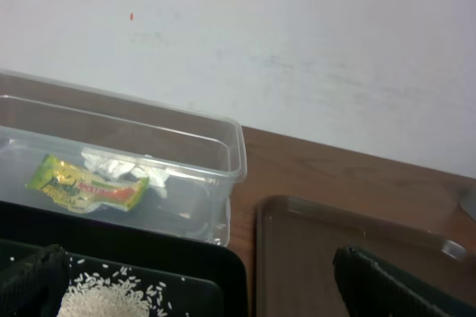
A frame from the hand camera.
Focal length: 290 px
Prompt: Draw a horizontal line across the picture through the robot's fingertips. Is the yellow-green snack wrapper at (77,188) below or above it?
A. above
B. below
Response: A

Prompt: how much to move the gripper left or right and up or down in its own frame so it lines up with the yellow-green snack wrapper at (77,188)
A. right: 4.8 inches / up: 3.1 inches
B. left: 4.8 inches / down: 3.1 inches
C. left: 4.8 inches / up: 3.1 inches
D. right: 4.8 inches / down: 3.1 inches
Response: B

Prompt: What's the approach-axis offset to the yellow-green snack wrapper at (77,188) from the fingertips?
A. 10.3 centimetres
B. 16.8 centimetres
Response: B

